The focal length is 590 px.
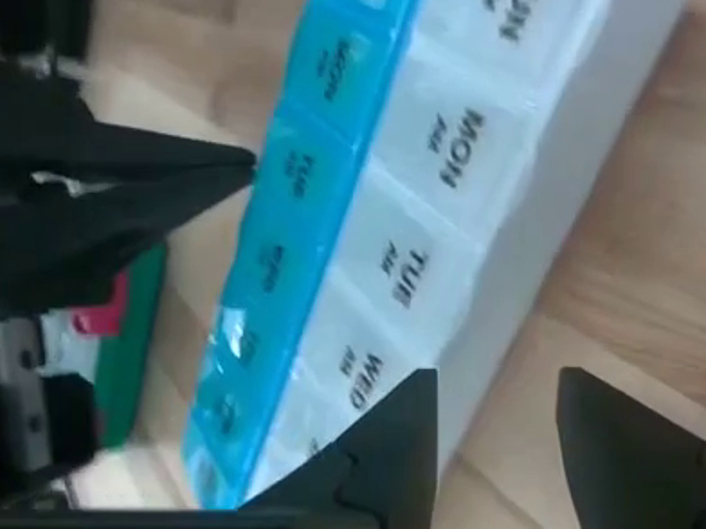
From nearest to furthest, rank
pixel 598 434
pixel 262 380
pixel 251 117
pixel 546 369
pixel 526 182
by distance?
pixel 598 434
pixel 526 182
pixel 546 369
pixel 262 380
pixel 251 117

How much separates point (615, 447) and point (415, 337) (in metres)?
0.051

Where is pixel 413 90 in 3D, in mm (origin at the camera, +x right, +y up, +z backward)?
(12, 35, -118)

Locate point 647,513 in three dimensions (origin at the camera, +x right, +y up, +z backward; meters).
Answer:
(0.034, -0.029, -0.063)

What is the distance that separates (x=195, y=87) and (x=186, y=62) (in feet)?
0.075

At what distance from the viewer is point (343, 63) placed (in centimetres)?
13.5

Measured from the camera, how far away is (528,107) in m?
0.099

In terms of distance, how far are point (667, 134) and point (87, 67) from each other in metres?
0.503

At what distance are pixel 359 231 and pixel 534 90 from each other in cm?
4.9

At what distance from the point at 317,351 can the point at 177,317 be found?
0.672 feet

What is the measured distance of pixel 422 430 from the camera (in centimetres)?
7.8

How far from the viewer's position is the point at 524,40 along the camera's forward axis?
9.9cm

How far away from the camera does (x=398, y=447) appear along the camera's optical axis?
71 mm

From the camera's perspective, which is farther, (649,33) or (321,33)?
(321,33)

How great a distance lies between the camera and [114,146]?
183 mm

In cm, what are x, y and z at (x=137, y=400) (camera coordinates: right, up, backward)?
(-12.7, -8.2, -37.0)

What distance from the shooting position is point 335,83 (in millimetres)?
136

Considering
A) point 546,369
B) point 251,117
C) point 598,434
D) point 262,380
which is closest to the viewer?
point 598,434

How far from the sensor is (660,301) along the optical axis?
0.110 m

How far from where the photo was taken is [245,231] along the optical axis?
6.61 inches

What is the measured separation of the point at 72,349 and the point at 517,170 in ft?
0.965

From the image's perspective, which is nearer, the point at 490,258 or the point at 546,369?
the point at 490,258

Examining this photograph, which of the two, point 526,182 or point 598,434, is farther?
point 526,182
